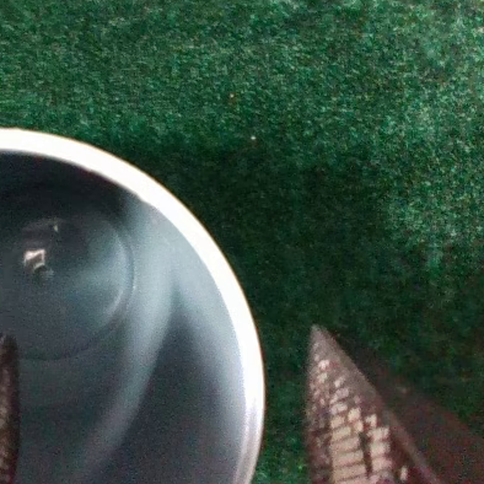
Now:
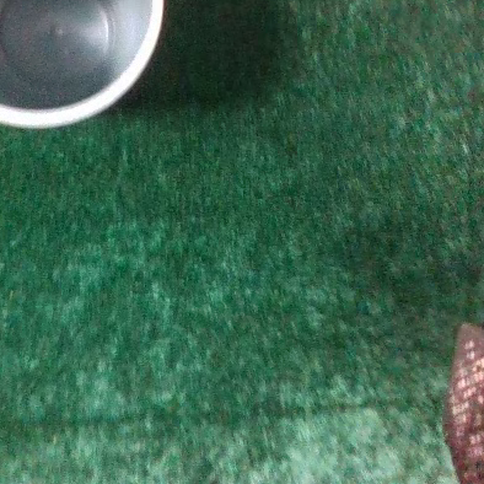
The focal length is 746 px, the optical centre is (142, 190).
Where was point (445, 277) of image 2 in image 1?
out of view
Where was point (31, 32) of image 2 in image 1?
[10, 270]
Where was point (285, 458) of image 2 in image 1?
out of view
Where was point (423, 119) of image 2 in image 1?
out of view
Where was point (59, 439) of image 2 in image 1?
out of view
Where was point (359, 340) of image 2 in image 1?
out of view
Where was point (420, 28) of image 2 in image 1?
out of view
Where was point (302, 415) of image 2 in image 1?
out of view
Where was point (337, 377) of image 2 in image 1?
out of view
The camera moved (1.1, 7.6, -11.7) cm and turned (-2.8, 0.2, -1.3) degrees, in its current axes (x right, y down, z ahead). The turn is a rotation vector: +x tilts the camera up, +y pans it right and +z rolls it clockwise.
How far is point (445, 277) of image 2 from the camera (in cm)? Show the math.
Same point in image 1: out of view, so can't triangulate
Depth ~ 34.4 cm
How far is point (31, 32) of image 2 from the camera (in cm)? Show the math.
Same point in image 1: (10, 270)
Lens distortion: small
Corrected for the turn = (10, 270) rotated by (2.8, -0.2, 1.3) degrees = (6, 230)
Disparity in y = 230 - 32 = 198 px
Pixels from centre = 230 - 190 = 40 px
Depth = (focal length * move down - pixels from centre * move ahead) / disparity = (746 * 7.6 - 40 * (-11.7)) / 198 = (5669.6 - (-468)) / 198 = 6137.6 / 198 = 31.0 cm
